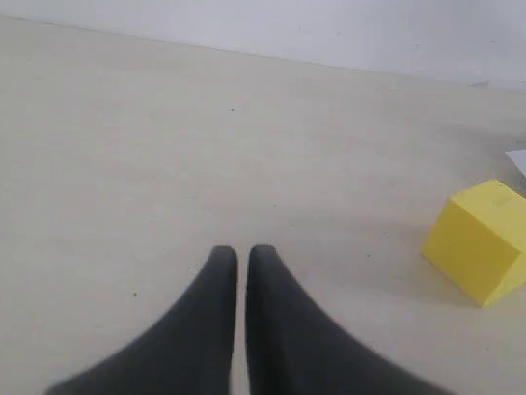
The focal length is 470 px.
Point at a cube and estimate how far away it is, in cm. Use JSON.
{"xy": [489, 240], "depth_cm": 33.1}
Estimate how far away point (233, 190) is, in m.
0.421
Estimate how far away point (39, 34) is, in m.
0.632
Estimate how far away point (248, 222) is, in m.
0.390
